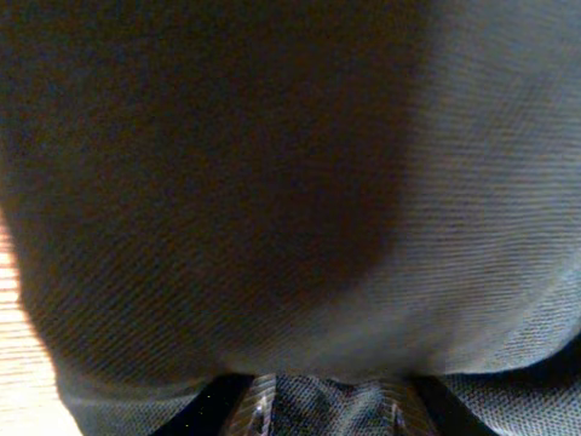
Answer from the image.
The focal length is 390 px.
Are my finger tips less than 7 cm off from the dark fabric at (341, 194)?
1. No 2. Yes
2. Yes
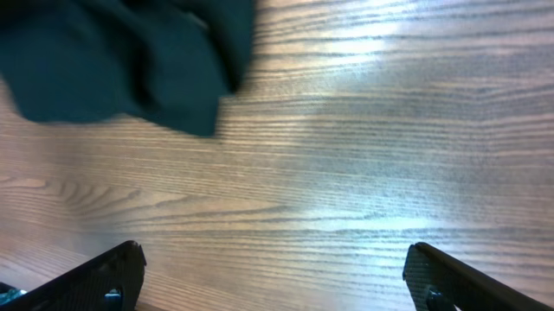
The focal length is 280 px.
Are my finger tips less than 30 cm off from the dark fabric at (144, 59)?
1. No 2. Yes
2. Yes
